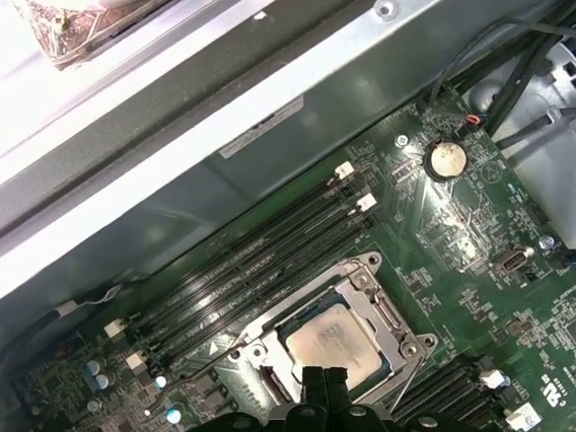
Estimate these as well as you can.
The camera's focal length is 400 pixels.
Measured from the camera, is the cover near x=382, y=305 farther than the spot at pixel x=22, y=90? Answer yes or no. no
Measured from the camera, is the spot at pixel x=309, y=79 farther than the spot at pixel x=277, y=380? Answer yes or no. no
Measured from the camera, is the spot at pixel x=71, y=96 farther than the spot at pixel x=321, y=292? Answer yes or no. yes
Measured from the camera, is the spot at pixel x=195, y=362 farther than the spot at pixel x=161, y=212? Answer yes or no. yes
